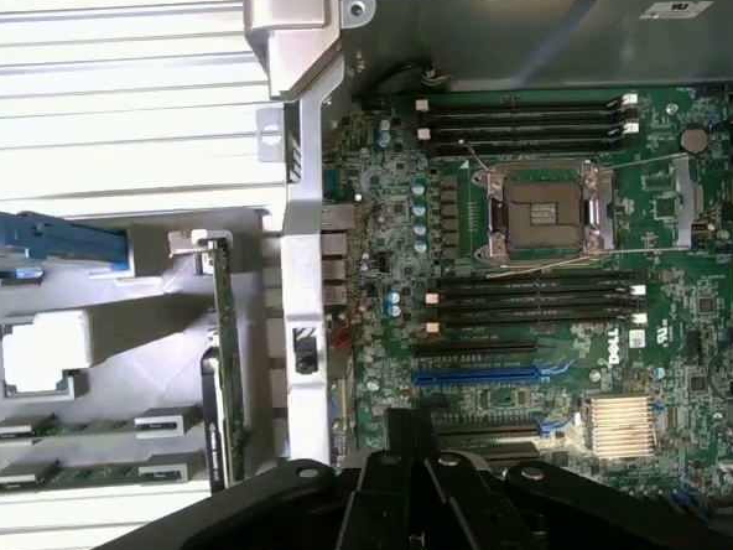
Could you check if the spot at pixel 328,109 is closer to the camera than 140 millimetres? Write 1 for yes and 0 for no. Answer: 0
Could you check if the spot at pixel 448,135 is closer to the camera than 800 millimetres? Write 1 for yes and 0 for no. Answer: 1
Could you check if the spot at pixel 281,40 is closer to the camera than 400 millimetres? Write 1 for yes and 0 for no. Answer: 1
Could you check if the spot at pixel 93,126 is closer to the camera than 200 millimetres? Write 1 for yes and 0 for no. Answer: 0
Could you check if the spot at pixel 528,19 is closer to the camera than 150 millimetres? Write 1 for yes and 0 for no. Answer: 0
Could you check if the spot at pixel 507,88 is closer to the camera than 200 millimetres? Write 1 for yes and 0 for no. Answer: 0
